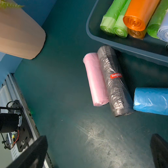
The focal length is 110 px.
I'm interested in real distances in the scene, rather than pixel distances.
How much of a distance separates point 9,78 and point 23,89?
0.174 m

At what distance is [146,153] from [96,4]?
33.1cm

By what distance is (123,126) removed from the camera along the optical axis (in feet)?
0.760

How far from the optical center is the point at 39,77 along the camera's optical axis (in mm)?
472

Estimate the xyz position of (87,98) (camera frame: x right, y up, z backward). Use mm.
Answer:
(11, -38, -305)

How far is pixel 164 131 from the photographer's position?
0.189 metres

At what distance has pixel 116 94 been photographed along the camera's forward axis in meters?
0.216

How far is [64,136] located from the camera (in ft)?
1.048

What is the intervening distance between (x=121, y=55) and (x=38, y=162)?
26.1 cm

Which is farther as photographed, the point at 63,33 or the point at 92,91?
the point at 63,33

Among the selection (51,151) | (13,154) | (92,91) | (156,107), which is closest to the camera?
(156,107)

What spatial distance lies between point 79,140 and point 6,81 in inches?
22.06

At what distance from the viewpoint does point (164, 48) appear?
217mm

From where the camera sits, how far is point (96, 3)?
0.275 m

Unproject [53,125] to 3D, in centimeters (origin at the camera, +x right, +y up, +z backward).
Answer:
(-9.5, -12.0, -35.6)

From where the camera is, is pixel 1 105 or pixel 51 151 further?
pixel 1 105

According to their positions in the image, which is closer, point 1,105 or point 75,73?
point 75,73

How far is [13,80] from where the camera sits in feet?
1.945

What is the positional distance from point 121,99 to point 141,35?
0.145 metres

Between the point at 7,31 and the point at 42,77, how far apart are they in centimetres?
18.4

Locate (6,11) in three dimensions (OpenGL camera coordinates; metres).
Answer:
(-0.253, 0.226, -0.383)

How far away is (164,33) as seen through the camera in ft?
0.545

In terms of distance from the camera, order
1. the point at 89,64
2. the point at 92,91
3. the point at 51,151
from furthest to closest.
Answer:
1. the point at 51,151
2. the point at 89,64
3. the point at 92,91
